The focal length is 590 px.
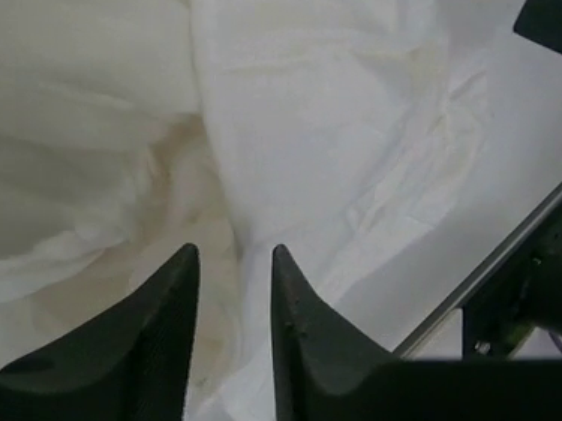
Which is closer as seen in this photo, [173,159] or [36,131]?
[36,131]

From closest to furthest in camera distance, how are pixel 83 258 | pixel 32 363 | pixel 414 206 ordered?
pixel 32 363
pixel 83 258
pixel 414 206

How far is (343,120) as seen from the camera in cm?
27.5

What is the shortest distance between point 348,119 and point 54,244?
145 millimetres

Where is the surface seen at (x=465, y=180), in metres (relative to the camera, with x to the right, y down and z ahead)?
(0.125, -0.021, 0.404)

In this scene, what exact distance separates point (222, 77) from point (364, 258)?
16.0 centimetres

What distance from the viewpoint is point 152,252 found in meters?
0.225

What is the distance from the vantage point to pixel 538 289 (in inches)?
19.14

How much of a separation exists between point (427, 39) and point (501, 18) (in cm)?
9.7

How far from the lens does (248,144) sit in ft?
0.756

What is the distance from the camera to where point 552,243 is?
0.530m

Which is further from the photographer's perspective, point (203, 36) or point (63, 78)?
point (203, 36)

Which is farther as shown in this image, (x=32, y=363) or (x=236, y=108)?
(x=236, y=108)

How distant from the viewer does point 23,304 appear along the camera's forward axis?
200 mm

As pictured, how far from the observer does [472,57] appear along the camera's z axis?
372 millimetres

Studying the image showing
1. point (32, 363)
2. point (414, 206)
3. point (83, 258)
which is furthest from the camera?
point (414, 206)

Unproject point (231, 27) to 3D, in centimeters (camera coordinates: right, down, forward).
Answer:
(-1.8, -6.8, 21.6)

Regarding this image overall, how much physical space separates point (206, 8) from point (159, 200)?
0.238ft

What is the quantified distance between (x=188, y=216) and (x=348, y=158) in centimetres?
9.2

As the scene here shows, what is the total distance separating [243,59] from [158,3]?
0.039 metres

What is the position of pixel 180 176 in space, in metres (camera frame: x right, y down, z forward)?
(-0.038, -0.013, 0.223)

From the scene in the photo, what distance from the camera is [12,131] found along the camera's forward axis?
18.2 centimetres

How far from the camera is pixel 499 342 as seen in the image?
504 millimetres
